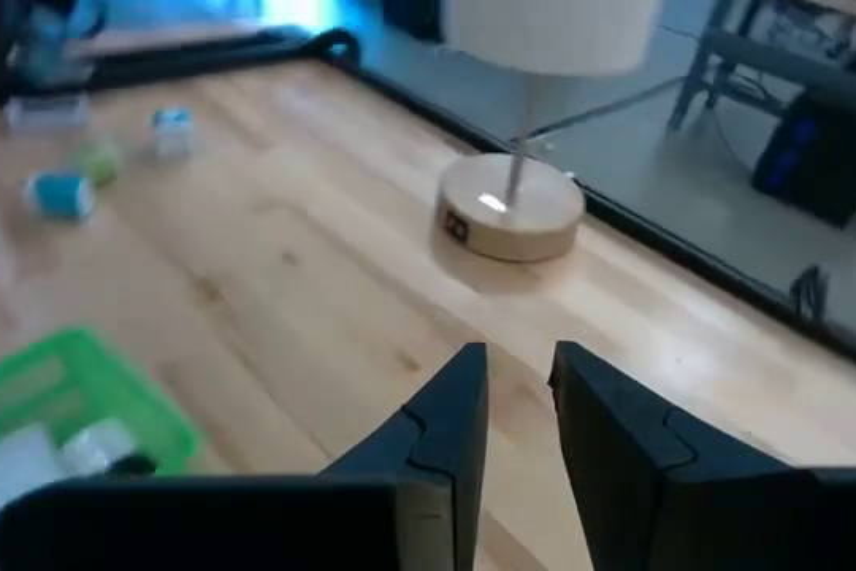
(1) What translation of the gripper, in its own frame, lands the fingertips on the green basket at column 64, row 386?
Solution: 23.7 centimeters left, 9.5 centimeters down, 14.3 centimeters forward
